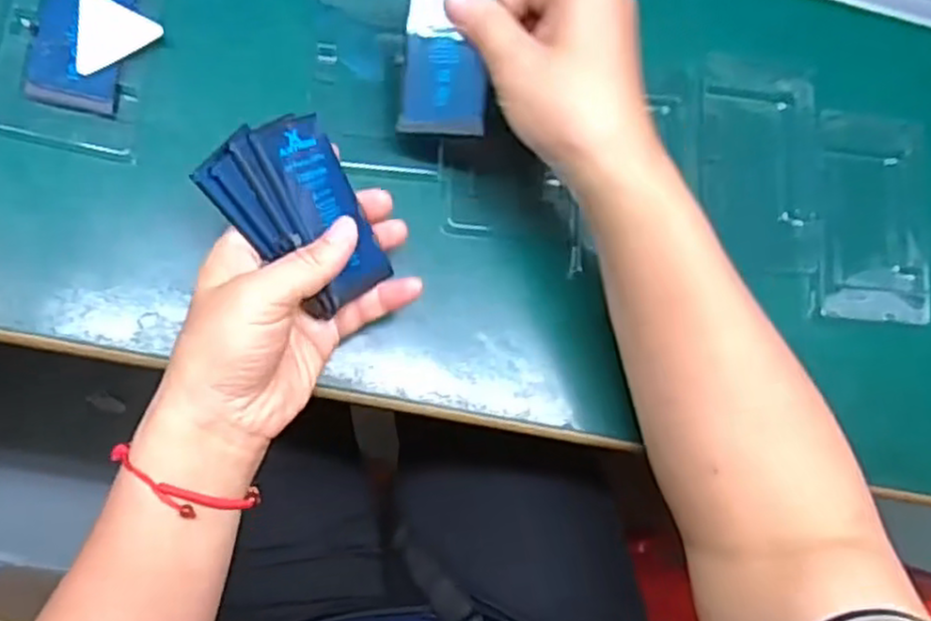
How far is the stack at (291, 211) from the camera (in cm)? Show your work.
Opposite edges: (237, 130), (374, 287)
Actual size ≈ 9.7 cm
Size in the image = √((374 − 237)² + (287 − 130)²) = 208 px
Focal length ≈ 730 px
Depth = focal length × actual size / size in the image = 730 × 9.7 / 208 = 34.0 cm
